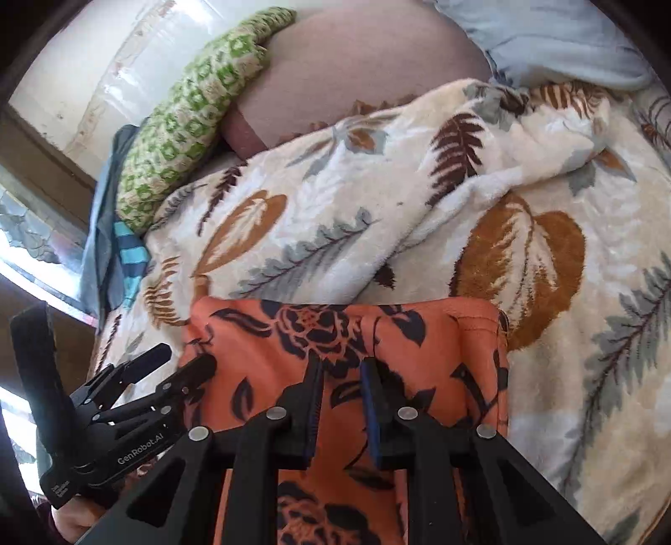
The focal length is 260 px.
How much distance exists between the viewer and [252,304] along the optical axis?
175mm

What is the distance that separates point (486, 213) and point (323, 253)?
0.477 ft

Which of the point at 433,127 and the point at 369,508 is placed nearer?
the point at 369,508

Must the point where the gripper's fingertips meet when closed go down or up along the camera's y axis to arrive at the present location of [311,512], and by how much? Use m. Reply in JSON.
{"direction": "down", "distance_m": 0.069}

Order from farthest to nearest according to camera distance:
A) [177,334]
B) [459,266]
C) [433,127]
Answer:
1. [177,334]
2. [433,127]
3. [459,266]

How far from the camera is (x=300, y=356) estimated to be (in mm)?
145

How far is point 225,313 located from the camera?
0.174 m

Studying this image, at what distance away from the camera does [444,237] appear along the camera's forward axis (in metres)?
0.188

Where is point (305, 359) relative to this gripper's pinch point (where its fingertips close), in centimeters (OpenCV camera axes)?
(-2.0, 0.0, 1.4)

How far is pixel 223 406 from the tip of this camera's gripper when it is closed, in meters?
0.083

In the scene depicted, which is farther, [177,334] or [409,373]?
[177,334]

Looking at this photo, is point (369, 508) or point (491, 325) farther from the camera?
point (491, 325)

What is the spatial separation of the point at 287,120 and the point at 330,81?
4.35 inches

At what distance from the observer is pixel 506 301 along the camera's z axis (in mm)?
149

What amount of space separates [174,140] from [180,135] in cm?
1.6

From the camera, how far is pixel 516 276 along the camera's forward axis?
0.149m

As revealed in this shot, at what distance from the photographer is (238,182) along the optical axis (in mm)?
381

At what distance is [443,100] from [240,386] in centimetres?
36.6

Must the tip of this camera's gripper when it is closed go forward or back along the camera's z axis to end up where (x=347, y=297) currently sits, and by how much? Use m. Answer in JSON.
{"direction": "forward", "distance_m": 0.072}

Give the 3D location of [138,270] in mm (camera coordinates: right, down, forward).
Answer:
(-450, -57, 445)

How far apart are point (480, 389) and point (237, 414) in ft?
0.439

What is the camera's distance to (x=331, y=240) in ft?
0.759

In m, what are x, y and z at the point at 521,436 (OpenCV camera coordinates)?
(0.100, 0.078, 0.100)

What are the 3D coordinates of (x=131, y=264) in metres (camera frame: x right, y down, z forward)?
(-0.485, -0.072, 0.452)

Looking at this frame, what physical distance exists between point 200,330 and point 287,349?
84mm

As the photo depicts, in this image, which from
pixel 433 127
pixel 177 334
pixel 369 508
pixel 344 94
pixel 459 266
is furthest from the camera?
pixel 344 94

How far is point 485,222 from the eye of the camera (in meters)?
0.176
